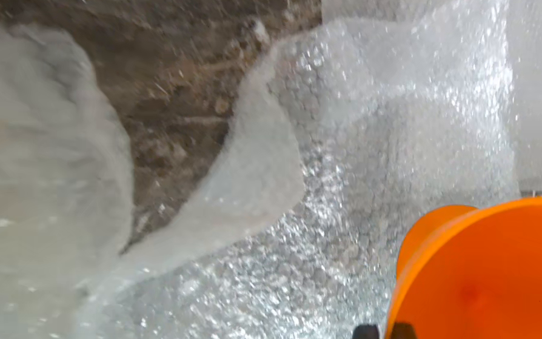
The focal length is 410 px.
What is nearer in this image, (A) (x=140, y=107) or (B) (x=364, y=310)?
(A) (x=140, y=107)

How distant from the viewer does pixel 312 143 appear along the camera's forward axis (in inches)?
11.20

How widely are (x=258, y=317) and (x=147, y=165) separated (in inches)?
4.29

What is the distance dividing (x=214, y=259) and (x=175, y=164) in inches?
2.22

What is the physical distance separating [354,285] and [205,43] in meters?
0.188

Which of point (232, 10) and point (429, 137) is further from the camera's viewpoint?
point (429, 137)

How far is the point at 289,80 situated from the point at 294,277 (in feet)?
0.397

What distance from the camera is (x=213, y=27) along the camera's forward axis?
25.5 centimetres

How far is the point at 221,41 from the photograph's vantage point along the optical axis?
0.846 feet

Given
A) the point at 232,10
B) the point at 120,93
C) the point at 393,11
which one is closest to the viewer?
the point at 120,93

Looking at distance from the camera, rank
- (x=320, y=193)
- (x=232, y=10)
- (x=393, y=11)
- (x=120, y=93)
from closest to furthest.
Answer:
1. (x=120, y=93)
2. (x=232, y=10)
3. (x=320, y=193)
4. (x=393, y=11)

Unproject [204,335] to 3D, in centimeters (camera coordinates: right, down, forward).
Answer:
(-3.2, 8.5, 25.9)

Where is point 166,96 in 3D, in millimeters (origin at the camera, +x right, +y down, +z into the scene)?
(-54, -39, 245)

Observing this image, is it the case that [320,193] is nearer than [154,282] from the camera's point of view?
No

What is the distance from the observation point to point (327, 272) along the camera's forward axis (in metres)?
0.295

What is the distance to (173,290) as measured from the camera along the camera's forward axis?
251 millimetres

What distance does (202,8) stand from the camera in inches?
9.92

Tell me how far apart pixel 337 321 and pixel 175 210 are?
0.446 feet

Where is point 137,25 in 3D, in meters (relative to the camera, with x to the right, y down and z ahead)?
(-0.068, -0.074, 0.237)

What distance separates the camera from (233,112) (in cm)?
26.2

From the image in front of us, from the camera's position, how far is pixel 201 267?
0.257 m

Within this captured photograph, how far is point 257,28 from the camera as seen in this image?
0.878 feet

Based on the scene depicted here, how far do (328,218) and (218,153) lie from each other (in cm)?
8.9
